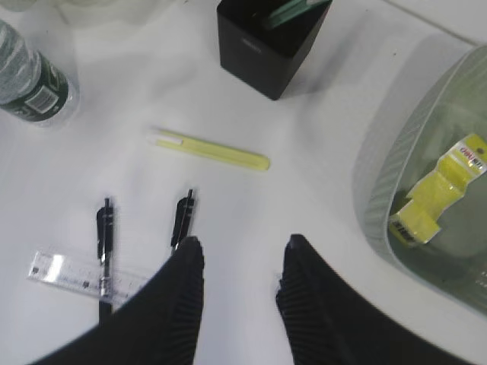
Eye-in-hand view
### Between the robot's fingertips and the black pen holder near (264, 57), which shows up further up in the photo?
the black pen holder near (264, 57)

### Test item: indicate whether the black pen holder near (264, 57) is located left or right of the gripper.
right

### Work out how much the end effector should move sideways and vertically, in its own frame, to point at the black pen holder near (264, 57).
0.024 m right / 0.027 m up

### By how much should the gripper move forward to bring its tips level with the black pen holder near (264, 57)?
roughly 0.228 m

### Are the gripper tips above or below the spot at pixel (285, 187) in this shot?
below

